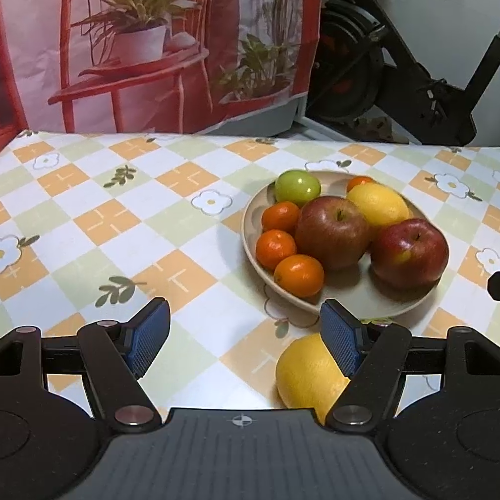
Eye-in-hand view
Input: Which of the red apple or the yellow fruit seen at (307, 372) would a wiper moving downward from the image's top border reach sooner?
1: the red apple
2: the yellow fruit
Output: 1
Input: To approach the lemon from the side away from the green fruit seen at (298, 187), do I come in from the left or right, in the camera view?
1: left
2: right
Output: 2
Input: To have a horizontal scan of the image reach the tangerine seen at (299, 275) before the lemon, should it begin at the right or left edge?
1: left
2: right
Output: 1
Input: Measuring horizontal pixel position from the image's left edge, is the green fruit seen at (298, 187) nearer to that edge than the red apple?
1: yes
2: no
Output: 1
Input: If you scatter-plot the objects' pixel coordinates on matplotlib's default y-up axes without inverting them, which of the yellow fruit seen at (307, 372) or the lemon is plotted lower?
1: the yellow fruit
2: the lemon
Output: 2
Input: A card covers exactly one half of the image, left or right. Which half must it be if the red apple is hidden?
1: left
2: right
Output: 2
